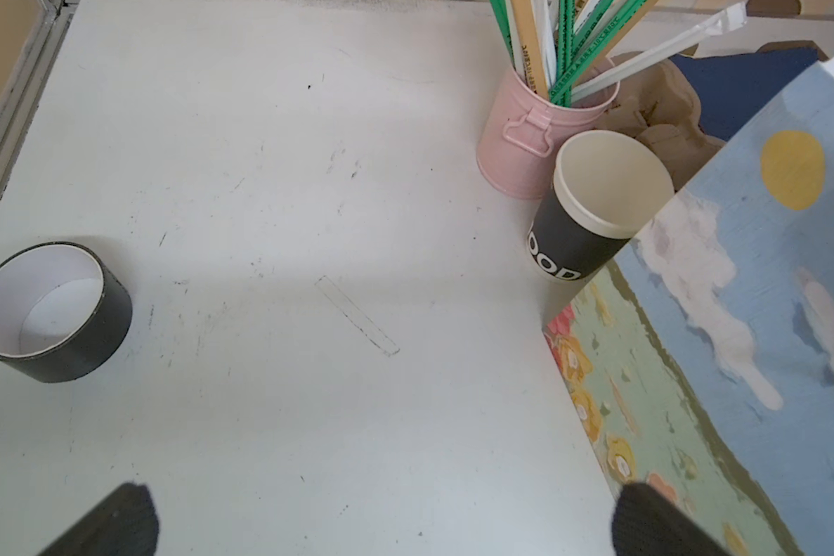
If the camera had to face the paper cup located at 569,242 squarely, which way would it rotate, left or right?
right
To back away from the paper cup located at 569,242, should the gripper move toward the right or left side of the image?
left
